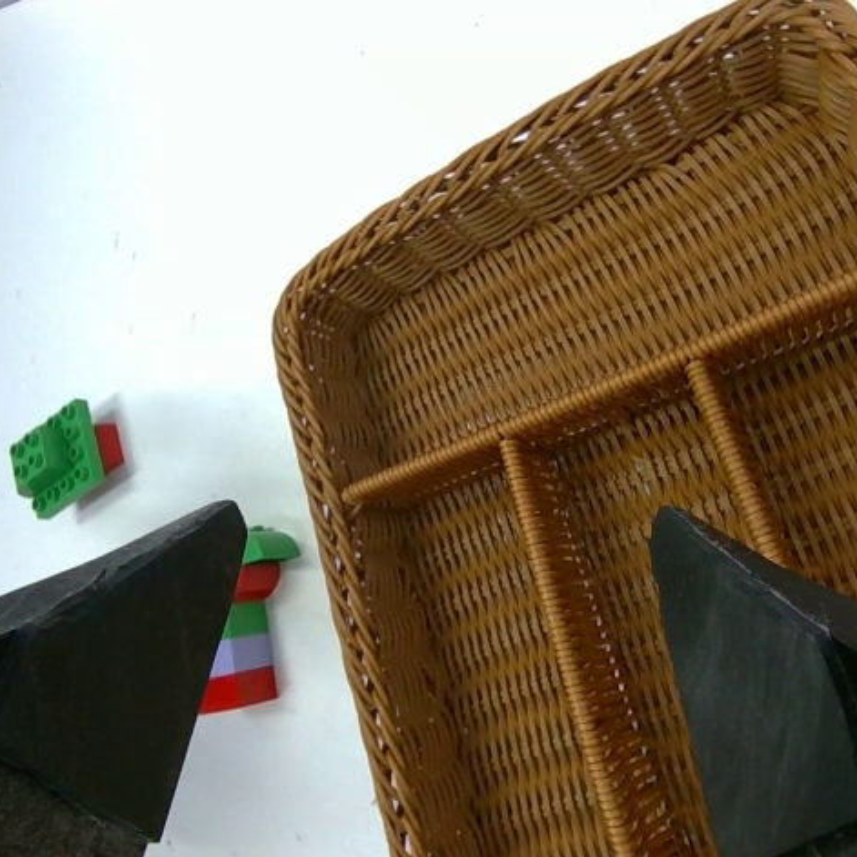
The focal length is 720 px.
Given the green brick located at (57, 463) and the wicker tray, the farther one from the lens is the green brick.
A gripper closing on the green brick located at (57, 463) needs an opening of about 2.5 in.
